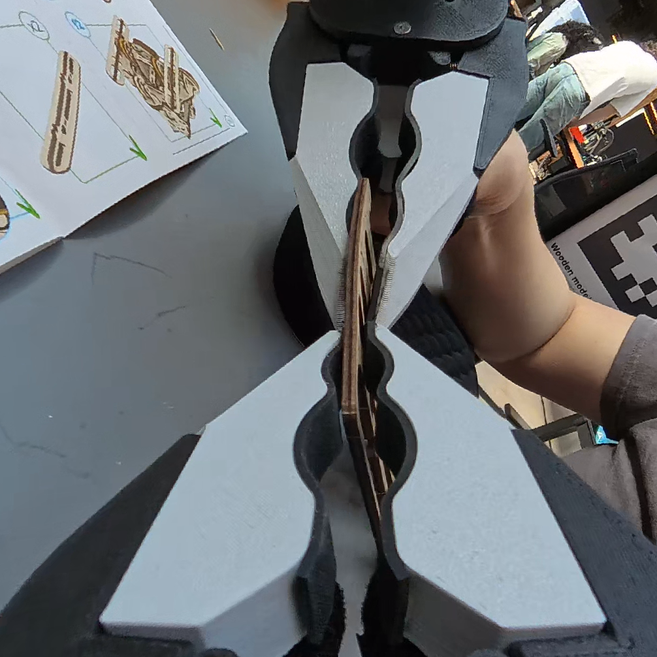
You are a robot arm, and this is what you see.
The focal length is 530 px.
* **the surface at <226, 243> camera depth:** 24.8 cm.
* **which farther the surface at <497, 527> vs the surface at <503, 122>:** The surface at <503, 122>.
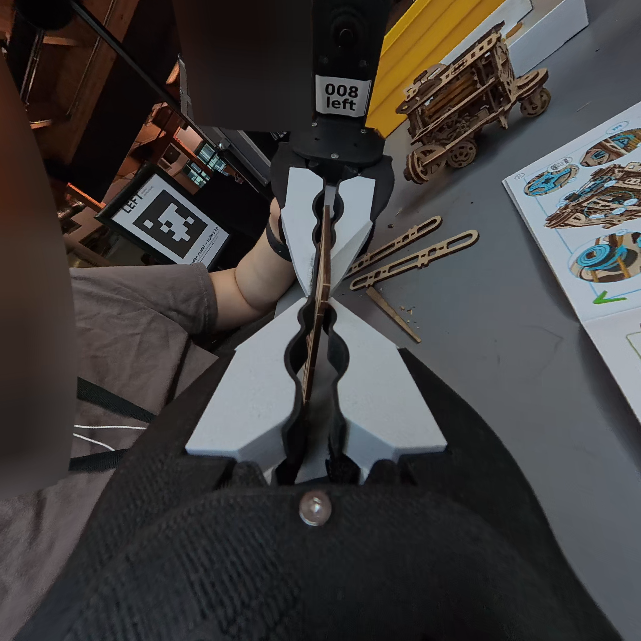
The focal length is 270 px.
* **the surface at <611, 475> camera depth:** 10.0 cm.
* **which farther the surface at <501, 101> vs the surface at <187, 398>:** The surface at <501, 101>.
